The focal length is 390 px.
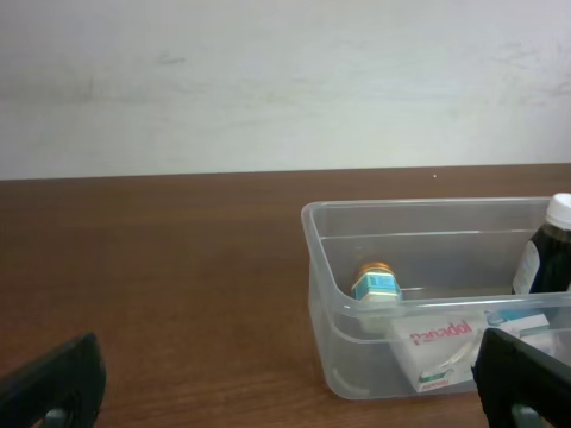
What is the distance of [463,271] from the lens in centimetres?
36.8

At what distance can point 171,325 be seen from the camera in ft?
1.097

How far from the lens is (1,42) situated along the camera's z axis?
49.6 cm

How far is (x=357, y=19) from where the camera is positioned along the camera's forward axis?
0.556 meters

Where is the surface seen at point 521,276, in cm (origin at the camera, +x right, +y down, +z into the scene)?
(22.0, 5.8, 35.2)

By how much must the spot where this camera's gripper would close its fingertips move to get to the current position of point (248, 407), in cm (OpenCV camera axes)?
(-2.7, 10.1, 17.3)

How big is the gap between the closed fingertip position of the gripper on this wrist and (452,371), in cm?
20.2

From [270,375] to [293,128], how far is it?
0.415 meters

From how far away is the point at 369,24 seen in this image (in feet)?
1.839

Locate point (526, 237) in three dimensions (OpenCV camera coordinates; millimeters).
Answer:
(228, 22, 358)

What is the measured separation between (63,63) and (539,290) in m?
0.613

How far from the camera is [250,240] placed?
0.457 m

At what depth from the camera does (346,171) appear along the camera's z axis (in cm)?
65.5

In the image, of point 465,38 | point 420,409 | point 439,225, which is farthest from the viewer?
point 465,38

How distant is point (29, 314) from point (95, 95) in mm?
328

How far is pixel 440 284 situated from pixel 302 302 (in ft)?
0.445

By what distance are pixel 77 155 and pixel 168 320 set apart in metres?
0.363

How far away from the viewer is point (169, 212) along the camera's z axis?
0.511 m

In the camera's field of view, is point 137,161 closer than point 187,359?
No

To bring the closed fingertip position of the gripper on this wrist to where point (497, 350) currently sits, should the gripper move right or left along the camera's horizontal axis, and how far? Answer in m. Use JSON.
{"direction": "right", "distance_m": 0.047}

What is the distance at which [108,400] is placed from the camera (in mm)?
270

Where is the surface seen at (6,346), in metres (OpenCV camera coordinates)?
(-0.221, 0.105, 0.308)

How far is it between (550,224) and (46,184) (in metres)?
0.625

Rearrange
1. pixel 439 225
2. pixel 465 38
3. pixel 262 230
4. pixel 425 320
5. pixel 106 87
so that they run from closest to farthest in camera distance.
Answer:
pixel 425 320
pixel 439 225
pixel 262 230
pixel 106 87
pixel 465 38

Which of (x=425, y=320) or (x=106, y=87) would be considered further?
(x=106, y=87)

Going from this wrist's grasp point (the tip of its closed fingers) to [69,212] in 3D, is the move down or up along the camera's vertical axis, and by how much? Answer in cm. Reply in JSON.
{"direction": "up", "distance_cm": 3.6}

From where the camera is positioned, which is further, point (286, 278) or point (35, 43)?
point (35, 43)
